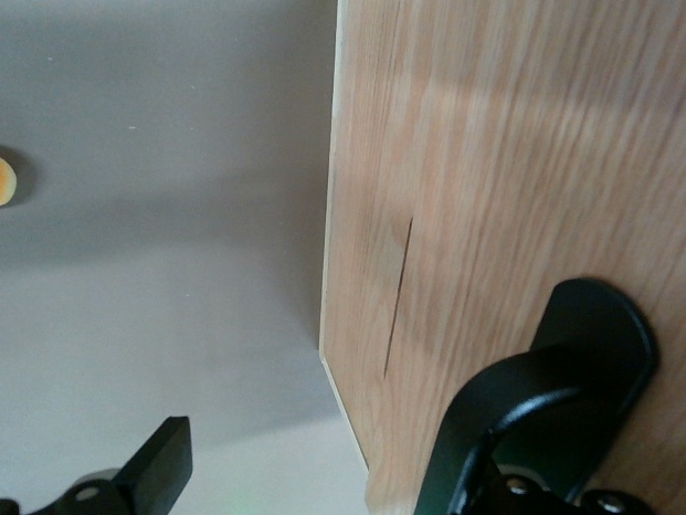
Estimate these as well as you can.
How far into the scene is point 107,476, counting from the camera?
417 millimeters.
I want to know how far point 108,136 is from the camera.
Maybe 281 millimeters.
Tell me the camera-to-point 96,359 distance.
362 millimeters from the camera.
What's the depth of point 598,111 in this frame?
111 millimeters, roughly.
